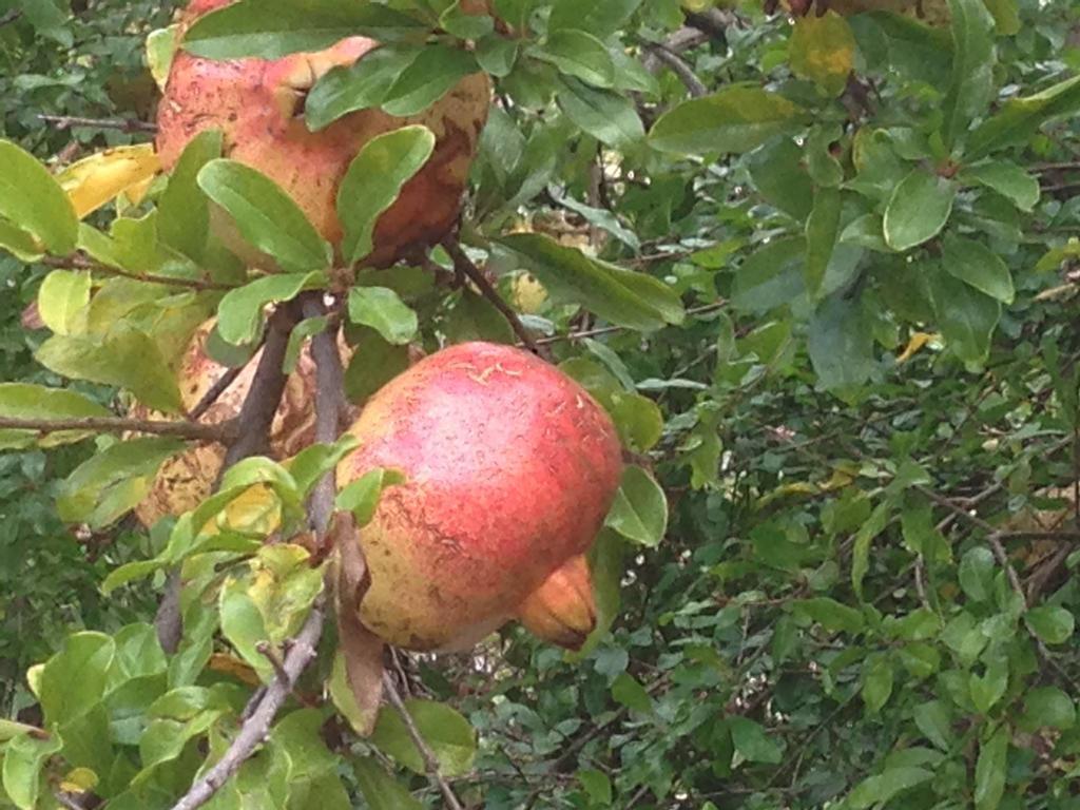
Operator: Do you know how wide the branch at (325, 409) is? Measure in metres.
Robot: 0.007 m
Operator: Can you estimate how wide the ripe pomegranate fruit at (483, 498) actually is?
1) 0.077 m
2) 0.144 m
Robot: 1
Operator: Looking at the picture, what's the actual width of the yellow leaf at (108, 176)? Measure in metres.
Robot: 0.014 m
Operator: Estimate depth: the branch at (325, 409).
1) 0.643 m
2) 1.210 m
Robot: 1
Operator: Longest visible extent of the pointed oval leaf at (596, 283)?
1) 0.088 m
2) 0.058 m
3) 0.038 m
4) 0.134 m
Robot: 2
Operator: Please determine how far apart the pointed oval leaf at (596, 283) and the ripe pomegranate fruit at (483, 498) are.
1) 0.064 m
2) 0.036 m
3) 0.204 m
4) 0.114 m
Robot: 4
